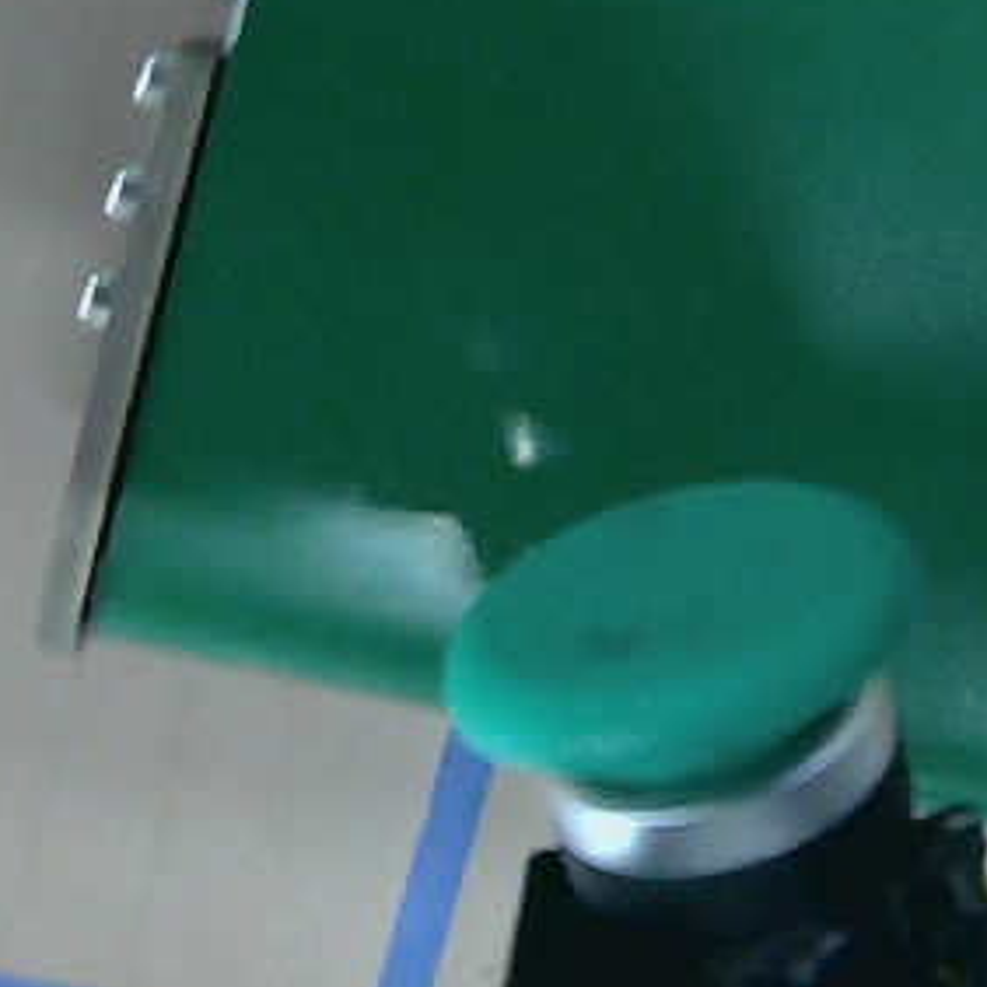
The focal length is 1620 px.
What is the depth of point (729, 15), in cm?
20.6
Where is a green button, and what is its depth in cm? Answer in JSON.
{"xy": [652, 656], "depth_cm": 14.1}
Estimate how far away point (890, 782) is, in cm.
14.2
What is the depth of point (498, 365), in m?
0.212
